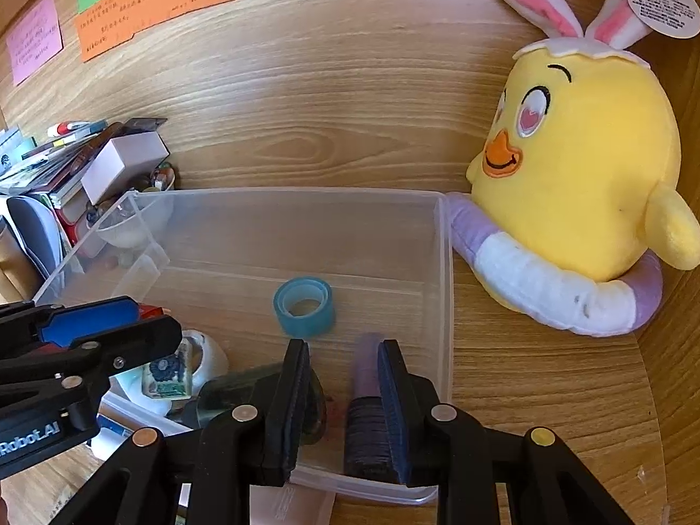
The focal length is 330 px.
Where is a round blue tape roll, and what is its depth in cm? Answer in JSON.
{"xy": [305, 312], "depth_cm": 21.4}
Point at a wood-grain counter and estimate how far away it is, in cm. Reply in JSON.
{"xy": [533, 397], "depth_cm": 16.0}
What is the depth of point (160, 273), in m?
0.272
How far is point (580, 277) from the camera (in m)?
0.120
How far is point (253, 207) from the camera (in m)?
0.218
